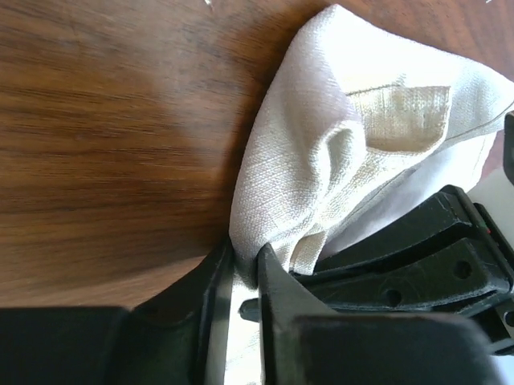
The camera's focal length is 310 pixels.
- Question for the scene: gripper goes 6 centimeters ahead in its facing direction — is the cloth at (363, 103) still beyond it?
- no
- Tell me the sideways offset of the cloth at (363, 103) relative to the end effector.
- right by 5.1 centimeters
